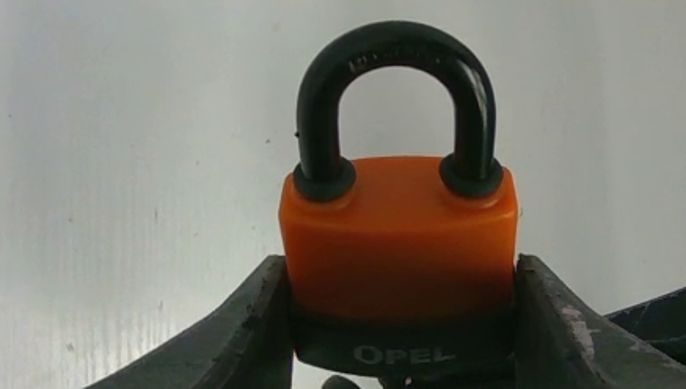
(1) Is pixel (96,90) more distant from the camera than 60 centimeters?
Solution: no
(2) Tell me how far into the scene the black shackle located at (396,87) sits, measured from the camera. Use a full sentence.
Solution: Relative to the camera, the black shackle located at (396,87) sits at a depth of 42.5 centimeters.
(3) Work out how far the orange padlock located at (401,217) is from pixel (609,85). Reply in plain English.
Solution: Straight-line distance, the orange padlock located at (401,217) to pixel (609,85): 48.9 centimeters.
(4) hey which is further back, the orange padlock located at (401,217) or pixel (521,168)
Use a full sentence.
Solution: Depth comparison of the orange padlock located at (401,217) and pixel (521,168): the farther is pixel (521,168).
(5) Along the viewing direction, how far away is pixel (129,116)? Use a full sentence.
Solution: From where the picture was taken, pixel (129,116) is about 33.9 centimeters away.
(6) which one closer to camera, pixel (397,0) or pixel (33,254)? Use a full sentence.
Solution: Comparing pixel (397,0) with pixel (33,254), the nearer to the camera is pixel (33,254).
